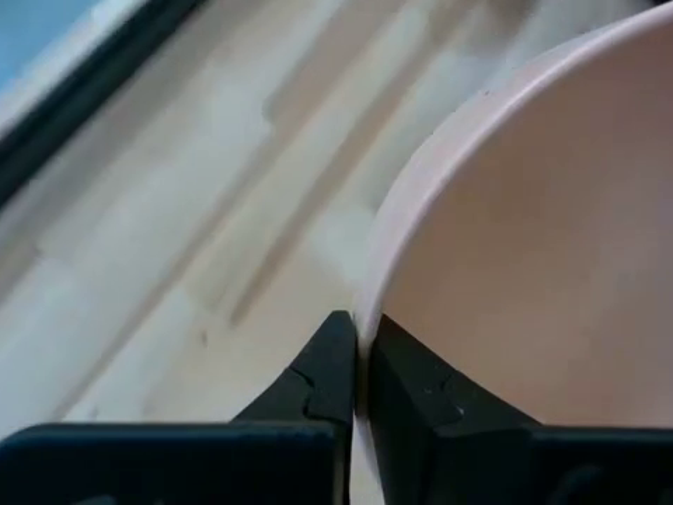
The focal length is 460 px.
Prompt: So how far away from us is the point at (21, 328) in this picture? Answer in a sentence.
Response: By my estimate, the point at (21, 328) is 23.9 cm from the camera.

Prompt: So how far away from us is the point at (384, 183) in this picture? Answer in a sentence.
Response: By my estimate, the point at (384, 183) is 31.7 cm from the camera.

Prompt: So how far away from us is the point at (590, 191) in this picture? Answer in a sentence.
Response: By my estimate, the point at (590, 191) is 11.7 cm from the camera.

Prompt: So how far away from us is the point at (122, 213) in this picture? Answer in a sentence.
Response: By my estimate, the point at (122, 213) is 26.2 cm from the camera.

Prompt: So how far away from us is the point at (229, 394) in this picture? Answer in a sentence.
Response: By my estimate, the point at (229, 394) is 26.6 cm from the camera.

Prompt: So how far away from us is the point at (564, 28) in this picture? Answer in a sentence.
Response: By my estimate, the point at (564, 28) is 38.8 cm from the camera.

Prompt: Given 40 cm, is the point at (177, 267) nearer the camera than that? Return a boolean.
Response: True

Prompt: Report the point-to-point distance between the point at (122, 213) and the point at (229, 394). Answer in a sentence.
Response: The point at (122, 213) and the point at (229, 394) sit about 12.4 cm from each other.

